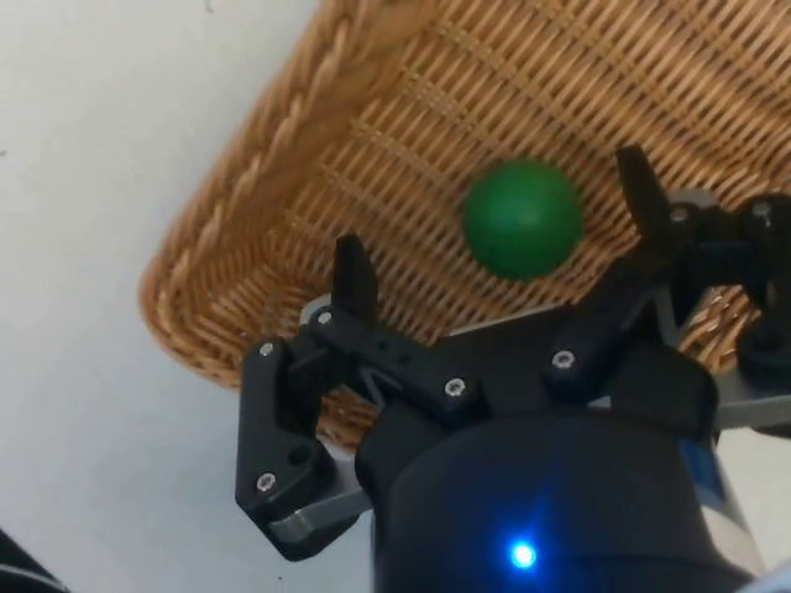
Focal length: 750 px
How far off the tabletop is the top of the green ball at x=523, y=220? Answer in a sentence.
It reaches 1.9 inches.
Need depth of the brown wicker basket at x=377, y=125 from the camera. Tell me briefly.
Looks like 11.2 inches.
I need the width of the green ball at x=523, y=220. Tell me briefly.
1.7 inches, roughly.
